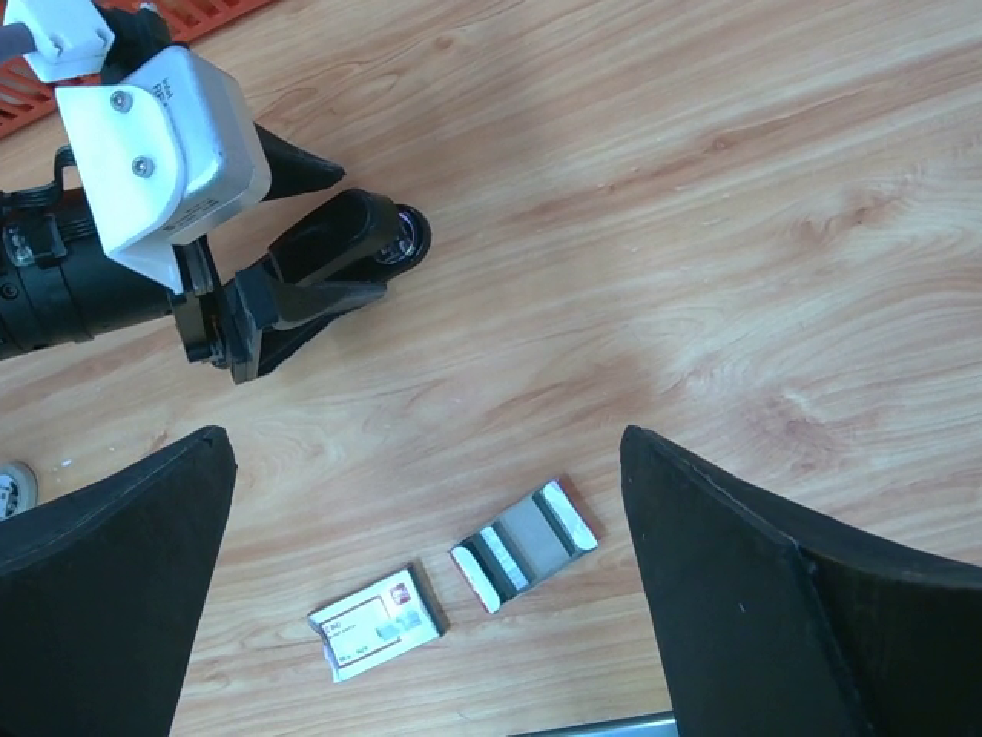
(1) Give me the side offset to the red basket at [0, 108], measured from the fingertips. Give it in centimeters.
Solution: I'd say 27.3 cm left.
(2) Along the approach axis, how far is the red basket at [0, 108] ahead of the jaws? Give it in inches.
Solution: Approx. 12.2 in.
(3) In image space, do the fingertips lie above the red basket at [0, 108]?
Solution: No.
